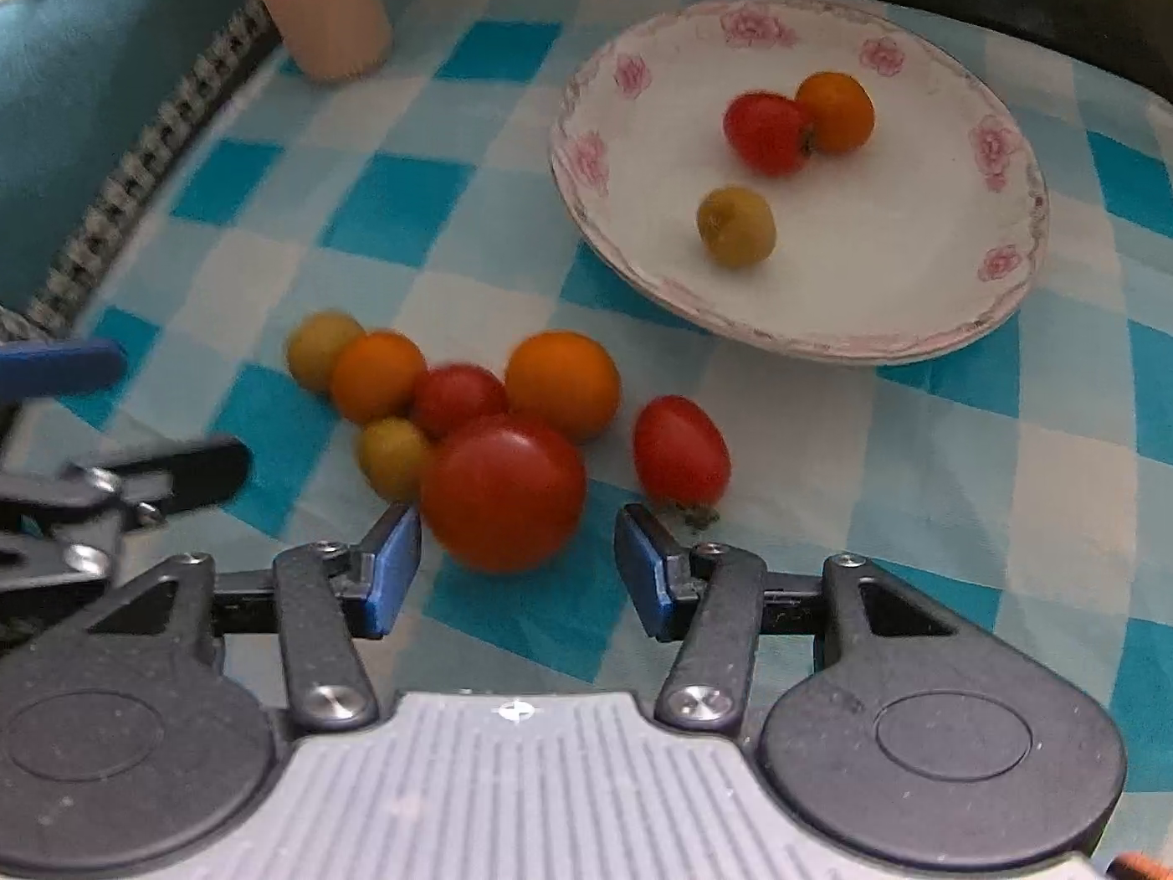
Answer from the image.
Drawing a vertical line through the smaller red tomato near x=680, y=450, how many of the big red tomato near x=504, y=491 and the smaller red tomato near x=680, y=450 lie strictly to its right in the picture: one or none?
None.

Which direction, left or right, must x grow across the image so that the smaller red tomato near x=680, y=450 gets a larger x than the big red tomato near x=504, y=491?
Right.

